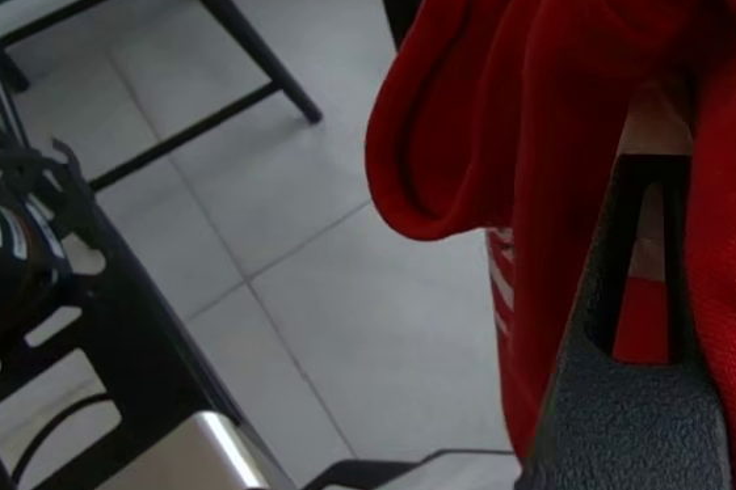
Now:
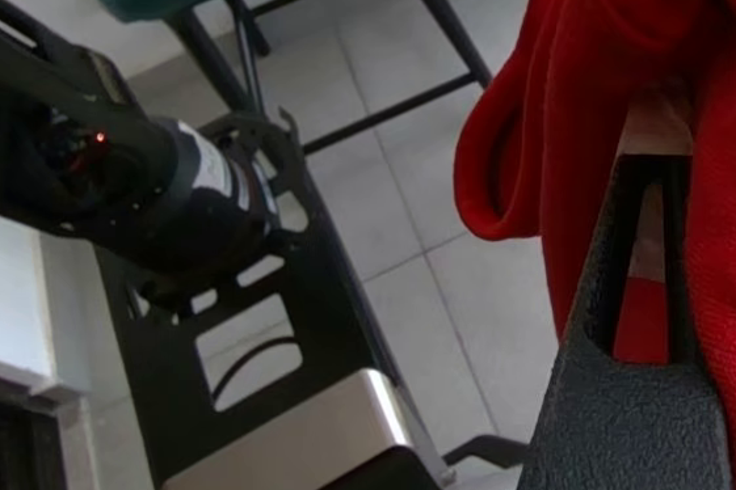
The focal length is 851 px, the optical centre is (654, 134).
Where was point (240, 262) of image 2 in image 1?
[27, 320]
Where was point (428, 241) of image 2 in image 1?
[248, 269]
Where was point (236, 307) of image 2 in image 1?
[29, 372]
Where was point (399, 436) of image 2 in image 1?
[250, 479]
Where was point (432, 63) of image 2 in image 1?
[225, 78]
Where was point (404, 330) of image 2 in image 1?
[236, 364]
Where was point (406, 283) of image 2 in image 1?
[229, 317]
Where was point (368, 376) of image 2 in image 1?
[203, 420]
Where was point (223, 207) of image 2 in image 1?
out of view
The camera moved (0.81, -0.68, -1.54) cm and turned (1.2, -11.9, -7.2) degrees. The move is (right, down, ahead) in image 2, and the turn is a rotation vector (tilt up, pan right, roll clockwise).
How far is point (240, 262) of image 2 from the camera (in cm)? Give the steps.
In image 1: (27, 320)
Lens distortion: too large to triangulate
Depth ≈ 56.7 cm
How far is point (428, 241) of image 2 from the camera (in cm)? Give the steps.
In image 1: (248, 269)
Lens distortion: small
Corrected for the turn = (248, 269) rotated by (-1.2, 11.9, 7.2) degrees = (433, 239)
Parallax in x = 433 - 428 = 5 px, too small to triangulate
Depth ≈ 148.8 cm
